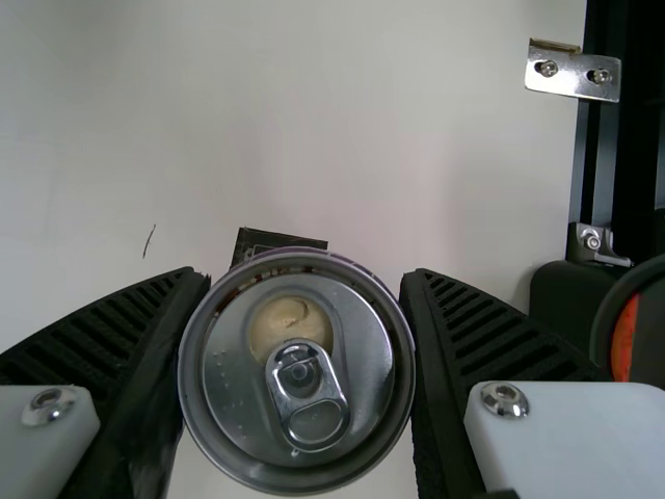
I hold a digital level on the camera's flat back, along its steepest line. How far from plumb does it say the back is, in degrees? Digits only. 85
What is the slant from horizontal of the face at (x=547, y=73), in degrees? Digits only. 1
